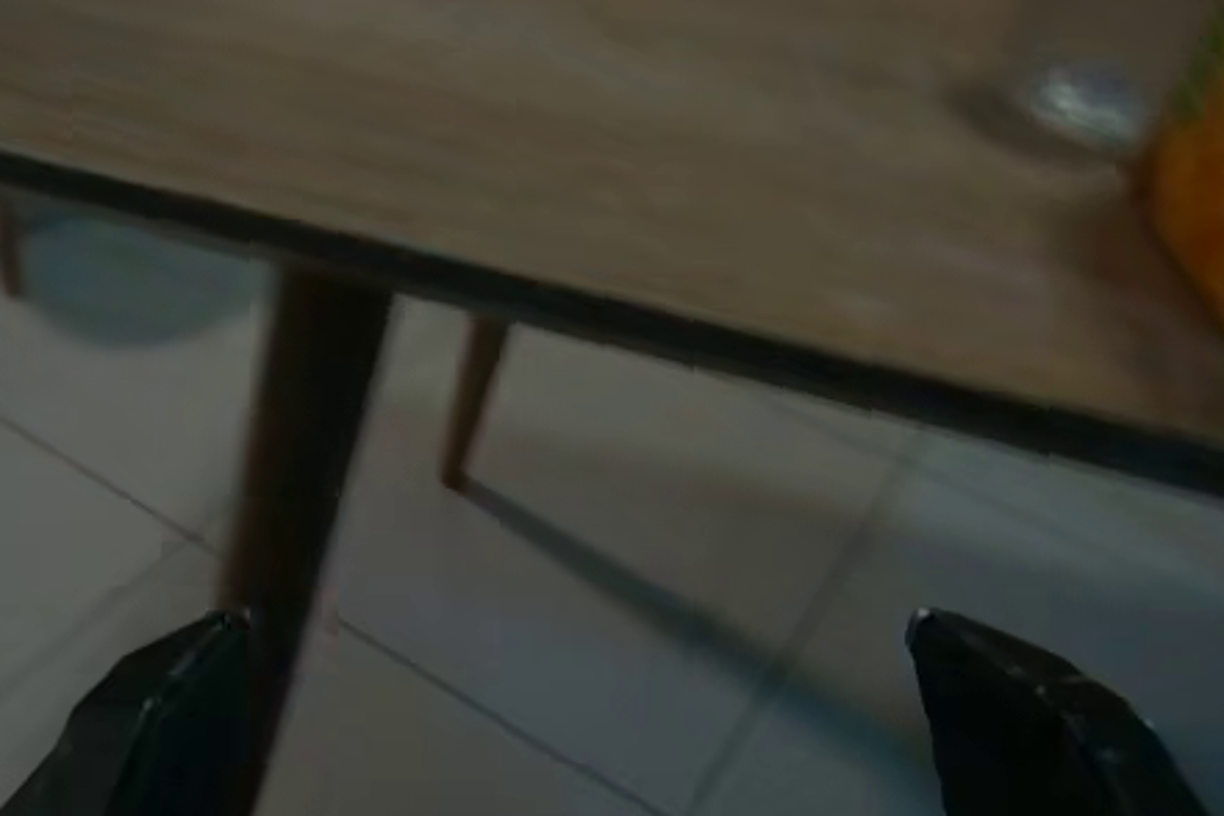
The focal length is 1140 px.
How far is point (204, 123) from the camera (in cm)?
26.9
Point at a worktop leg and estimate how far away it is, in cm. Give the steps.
Location: (315, 376)
Edges: (240, 507), (332, 529)
Span in pixels = sqrt((332 - 240)^2 + (529 - 507)^2) = 95 px
Real span ≈ 3.8 cm
Depth = focal length * real span / span in pixels = 1140 * 3.8 / 95 = 45.6 cm
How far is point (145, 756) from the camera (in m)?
0.079
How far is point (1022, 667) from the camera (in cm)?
9.8
